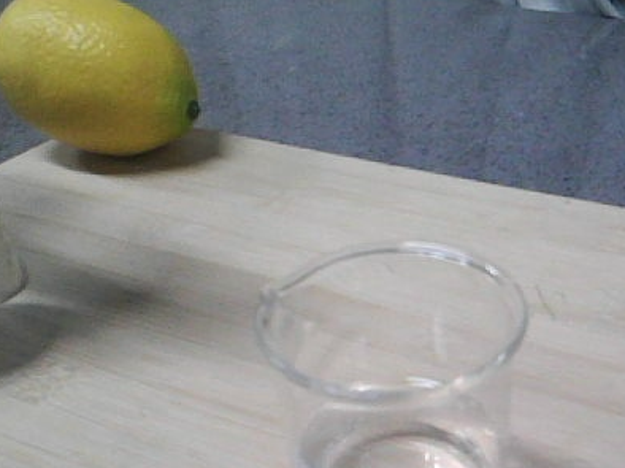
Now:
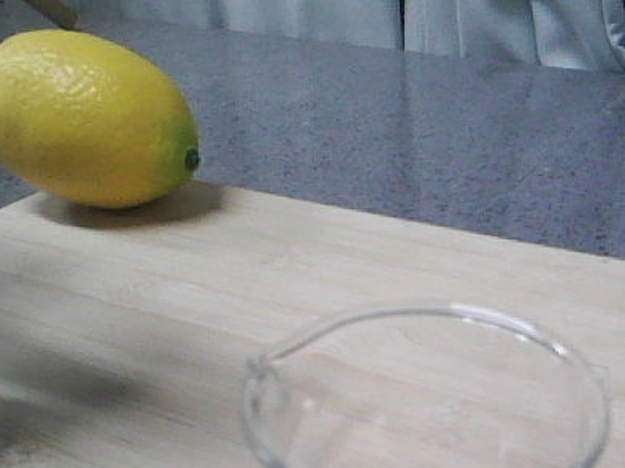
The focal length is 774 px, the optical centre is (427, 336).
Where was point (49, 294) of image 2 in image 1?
[73, 235]
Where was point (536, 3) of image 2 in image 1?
out of view
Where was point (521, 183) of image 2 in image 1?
[497, 127]
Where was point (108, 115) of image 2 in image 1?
[116, 69]
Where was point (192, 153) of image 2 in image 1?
[193, 104]
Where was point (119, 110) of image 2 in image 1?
[126, 64]
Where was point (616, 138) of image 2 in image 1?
[587, 82]
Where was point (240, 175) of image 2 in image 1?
[233, 121]
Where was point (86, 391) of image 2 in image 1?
[117, 318]
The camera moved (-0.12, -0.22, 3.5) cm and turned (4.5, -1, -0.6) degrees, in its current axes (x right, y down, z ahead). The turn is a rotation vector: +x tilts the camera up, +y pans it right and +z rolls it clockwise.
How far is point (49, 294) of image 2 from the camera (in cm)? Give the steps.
Same point in image 1: (73, 235)
Lens distortion: small
With the camera's turn undone = (73, 235) rotated by (-4.5, 1, 0.6) degrees = (92, 293)
Shift in x = 92 - 49 = 43 px
Pixels from centre = 92 - 427 = -335 px
Depth = (focal length * move right - pixels from centre * move ahead) / shift = (774 * (-0.12) - (-335) * 3.5) / 43 = (-92.88 - (-1172.5)) / 43 = 1079.62 / 43 = 25.1 cm
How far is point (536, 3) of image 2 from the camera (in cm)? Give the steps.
Same point in image 1: out of view, so can't triangulate
Depth ~ 57.5 cm
